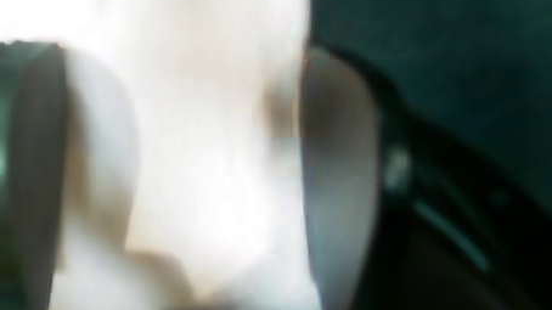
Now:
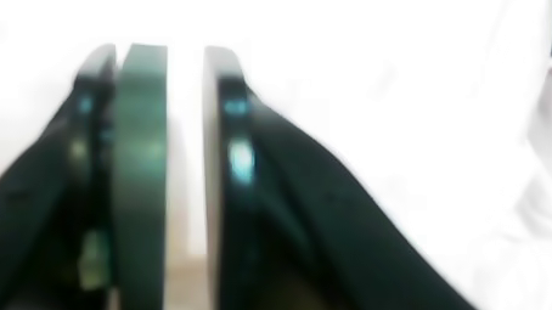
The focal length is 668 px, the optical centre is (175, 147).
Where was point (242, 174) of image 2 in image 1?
moved
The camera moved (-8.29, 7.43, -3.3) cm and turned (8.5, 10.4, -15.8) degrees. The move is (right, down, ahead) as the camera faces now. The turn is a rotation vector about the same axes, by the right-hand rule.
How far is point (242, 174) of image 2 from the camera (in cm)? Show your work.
Same point in image 1: it moved, so can't triangulate
Estimated depth: about 8.9 cm
